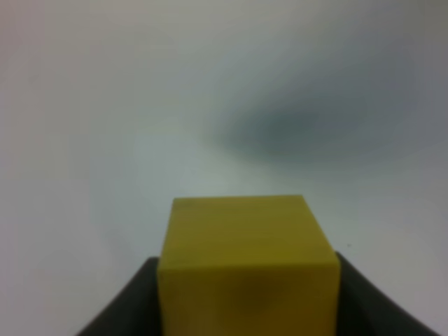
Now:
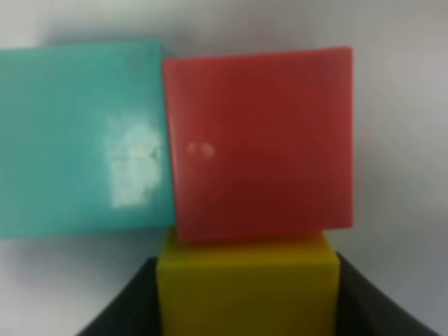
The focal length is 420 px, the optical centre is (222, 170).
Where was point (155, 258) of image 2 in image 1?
on the gripper
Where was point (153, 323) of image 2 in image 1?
on the gripper
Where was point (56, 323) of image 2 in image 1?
out of view
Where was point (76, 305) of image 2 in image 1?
out of view
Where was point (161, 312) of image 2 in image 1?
on the gripper
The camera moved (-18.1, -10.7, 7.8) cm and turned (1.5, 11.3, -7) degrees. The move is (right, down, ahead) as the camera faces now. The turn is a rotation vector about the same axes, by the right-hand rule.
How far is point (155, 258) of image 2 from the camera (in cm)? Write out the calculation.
Match in image 1: it moves with the camera, so can't triangulate
Estimated depth ≈ 11.4 cm
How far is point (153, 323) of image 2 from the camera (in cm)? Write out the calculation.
Match in image 1: it moves with the camera, so can't triangulate
Estimated depth ≈ 9.8 cm
